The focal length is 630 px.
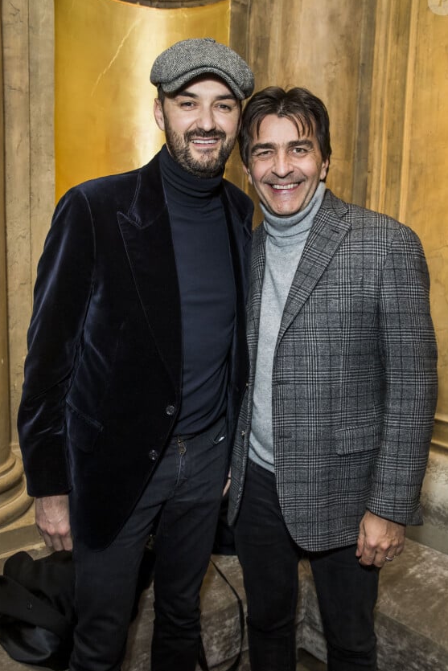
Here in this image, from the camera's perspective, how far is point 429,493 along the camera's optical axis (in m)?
3.44

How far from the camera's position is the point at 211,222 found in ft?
6.34

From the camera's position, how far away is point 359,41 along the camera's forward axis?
352cm

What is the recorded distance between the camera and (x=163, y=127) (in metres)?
1.94

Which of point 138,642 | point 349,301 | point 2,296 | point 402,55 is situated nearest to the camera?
point 349,301

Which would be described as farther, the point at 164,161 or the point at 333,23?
the point at 333,23

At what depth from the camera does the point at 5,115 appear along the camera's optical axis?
303cm

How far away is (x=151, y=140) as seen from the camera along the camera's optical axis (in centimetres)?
401

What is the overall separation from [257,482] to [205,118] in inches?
43.2

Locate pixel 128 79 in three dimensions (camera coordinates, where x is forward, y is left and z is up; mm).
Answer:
(3899, 596, 1593)

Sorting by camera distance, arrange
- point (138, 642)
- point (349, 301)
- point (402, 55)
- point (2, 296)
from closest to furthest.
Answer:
point (349, 301) < point (138, 642) < point (2, 296) < point (402, 55)

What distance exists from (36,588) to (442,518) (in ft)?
7.03

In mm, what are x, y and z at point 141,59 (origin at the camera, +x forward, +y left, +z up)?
(3915, 518, 1731)

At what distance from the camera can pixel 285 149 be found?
1796mm

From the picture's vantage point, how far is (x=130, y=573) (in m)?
1.82

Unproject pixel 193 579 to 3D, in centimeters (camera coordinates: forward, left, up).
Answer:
(199, 10, -77)

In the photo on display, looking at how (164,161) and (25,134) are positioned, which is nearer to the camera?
(164,161)

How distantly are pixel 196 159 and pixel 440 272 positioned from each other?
2026mm

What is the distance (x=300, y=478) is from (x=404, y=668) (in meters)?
1.34

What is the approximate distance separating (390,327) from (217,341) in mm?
503

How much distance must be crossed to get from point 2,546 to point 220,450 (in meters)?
1.56

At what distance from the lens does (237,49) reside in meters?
3.77

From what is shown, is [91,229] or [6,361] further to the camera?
[6,361]
